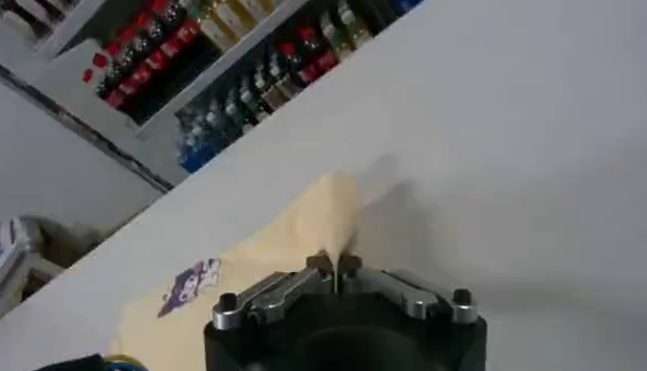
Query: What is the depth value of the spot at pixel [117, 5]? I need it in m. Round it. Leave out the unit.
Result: 1.30
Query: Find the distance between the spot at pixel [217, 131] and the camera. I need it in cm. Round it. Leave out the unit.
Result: 132
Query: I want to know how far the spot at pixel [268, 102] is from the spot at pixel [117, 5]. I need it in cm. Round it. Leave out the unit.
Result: 67
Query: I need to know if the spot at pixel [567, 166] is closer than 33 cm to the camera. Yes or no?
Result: yes
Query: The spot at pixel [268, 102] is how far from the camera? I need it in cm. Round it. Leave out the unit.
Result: 126
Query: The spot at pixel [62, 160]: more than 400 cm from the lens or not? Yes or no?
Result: no
